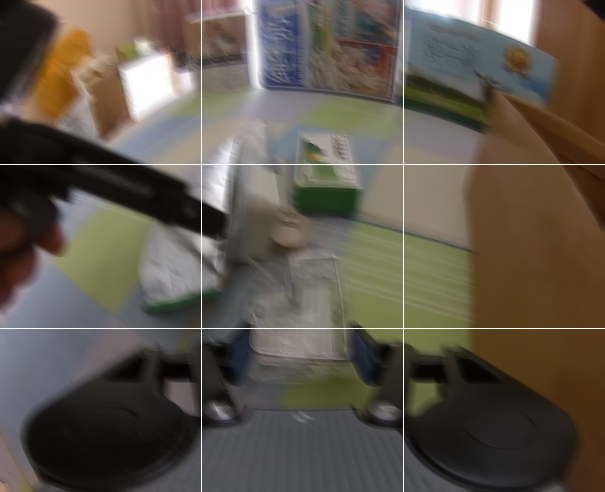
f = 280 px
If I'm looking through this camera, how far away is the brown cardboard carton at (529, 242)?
10.7 cm
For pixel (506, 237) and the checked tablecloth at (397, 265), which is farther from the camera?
the checked tablecloth at (397, 265)
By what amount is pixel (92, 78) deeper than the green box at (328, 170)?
59.2 cm
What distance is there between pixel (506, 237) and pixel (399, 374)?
13.1 cm
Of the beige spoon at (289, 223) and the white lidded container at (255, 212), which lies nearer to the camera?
the white lidded container
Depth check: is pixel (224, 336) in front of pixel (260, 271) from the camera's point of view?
yes
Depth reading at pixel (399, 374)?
6.8 cm
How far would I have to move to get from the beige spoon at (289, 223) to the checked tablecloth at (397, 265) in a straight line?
9.1 cm
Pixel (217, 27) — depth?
39.2 cm
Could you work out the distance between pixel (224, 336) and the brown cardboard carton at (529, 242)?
18.6 cm
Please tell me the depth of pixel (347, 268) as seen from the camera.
20.5 cm
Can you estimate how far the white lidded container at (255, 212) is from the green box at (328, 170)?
9.1 cm
